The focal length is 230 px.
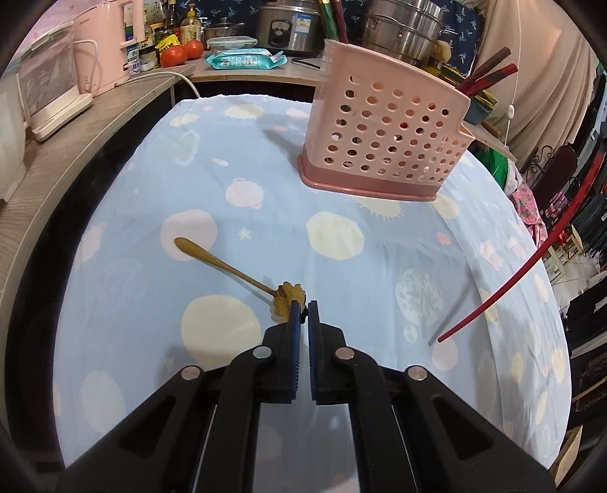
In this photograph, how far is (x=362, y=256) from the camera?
0.19 metres

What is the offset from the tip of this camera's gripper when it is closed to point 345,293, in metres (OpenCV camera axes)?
(0.031, 0.001, 0.041)

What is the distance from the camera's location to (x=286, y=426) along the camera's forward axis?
113mm

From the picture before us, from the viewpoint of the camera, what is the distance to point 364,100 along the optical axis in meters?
0.16

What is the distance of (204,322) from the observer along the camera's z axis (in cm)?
14.0

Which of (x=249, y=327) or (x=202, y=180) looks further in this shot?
(x=202, y=180)

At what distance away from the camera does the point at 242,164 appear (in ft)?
0.76

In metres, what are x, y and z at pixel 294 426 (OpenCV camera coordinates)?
(-0.006, 0.113, 0.114)

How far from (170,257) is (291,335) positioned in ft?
0.40

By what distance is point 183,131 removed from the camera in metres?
0.25

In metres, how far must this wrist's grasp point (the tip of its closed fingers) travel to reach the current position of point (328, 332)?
0.04

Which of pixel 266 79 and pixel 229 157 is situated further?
pixel 266 79

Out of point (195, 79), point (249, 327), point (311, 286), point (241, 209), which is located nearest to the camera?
point (249, 327)

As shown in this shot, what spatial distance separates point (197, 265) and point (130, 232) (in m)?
0.08

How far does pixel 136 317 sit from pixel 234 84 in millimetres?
541

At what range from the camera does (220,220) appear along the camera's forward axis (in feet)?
0.61

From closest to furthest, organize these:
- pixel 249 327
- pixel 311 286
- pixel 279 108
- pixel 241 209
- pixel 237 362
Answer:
pixel 237 362 → pixel 249 327 → pixel 311 286 → pixel 241 209 → pixel 279 108

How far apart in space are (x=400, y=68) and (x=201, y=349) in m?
0.25

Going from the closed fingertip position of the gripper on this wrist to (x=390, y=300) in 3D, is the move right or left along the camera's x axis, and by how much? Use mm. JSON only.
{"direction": "right", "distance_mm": 70}

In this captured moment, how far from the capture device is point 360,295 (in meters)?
0.17

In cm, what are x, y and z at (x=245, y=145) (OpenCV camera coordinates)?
(-7.0, -12.1, 25.5)

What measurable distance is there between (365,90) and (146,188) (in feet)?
0.73

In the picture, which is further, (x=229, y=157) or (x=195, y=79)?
(x=195, y=79)

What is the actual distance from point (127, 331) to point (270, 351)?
12.4cm

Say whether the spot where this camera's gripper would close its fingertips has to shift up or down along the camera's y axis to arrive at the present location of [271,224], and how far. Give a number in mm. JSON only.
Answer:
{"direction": "up", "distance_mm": 53}

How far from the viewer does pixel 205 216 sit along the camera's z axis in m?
0.19

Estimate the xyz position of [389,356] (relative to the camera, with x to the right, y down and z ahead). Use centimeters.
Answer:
(6.3, 8.1, 15.0)
